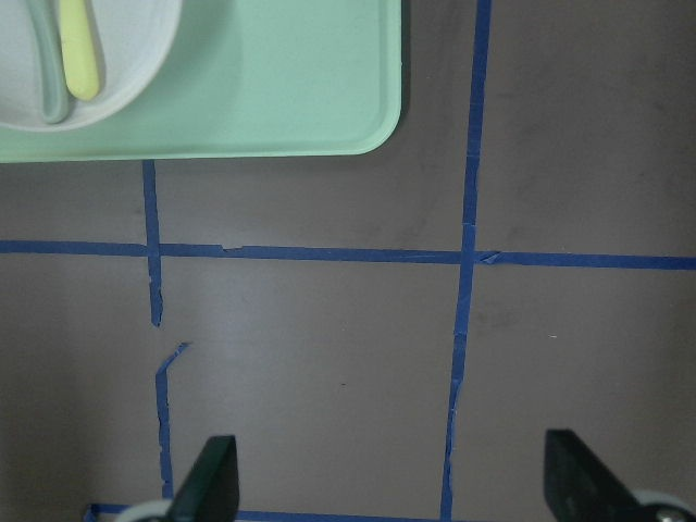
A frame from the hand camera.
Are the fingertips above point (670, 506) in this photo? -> yes
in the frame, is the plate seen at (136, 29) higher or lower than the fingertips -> higher
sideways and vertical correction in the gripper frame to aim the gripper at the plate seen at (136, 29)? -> 16.4 cm left, then 20.0 cm up
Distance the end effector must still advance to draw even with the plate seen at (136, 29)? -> 21.4 cm
